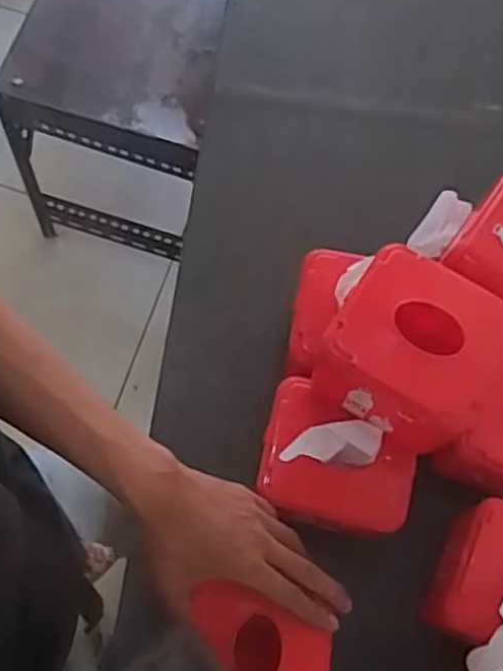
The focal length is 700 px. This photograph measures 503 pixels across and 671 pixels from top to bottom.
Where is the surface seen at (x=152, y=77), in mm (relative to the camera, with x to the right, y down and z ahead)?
(-177, -439, 1288)

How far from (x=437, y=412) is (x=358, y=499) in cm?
11.4

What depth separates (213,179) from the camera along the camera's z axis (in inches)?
32.62

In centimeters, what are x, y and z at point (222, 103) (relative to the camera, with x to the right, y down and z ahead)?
(-3.6, -24.8, 81.0)

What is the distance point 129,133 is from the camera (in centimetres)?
121.5

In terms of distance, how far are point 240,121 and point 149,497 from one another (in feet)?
1.597

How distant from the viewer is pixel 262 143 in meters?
0.827

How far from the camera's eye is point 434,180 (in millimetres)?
811

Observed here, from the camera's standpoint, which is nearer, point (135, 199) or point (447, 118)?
point (447, 118)

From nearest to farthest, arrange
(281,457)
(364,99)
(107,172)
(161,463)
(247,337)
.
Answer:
(161,463) < (281,457) < (247,337) < (364,99) < (107,172)

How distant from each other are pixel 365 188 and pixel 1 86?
0.700 metres

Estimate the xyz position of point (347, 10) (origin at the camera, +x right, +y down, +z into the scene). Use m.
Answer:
(0.111, -0.382, 0.916)

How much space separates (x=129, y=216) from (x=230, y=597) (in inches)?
41.90

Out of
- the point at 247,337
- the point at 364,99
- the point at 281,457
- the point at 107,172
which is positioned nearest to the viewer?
the point at 281,457

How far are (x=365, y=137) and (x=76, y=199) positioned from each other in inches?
32.00

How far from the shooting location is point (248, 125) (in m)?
0.822

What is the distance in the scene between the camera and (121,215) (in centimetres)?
146.6

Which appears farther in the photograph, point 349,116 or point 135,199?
point 135,199

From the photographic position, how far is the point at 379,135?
0.820 metres

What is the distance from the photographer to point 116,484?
1.587 feet

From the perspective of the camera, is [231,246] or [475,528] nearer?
[475,528]

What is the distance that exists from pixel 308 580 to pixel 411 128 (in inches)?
20.33

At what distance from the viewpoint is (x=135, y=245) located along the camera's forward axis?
149.2cm
